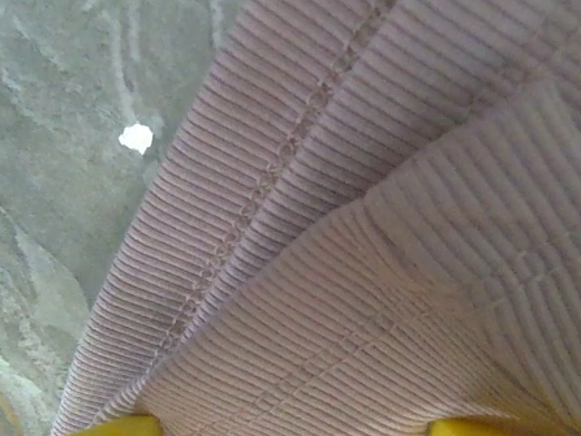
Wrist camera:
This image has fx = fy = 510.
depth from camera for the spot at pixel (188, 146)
Around 71 mm.
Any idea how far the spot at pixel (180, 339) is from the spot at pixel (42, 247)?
roughly 27 mm
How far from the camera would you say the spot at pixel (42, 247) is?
I'd estimate 82 mm.
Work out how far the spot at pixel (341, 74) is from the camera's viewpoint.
Maybe 66 mm.
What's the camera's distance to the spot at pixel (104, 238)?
Approximately 80 mm.
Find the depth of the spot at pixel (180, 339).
Estimated at 85 mm.
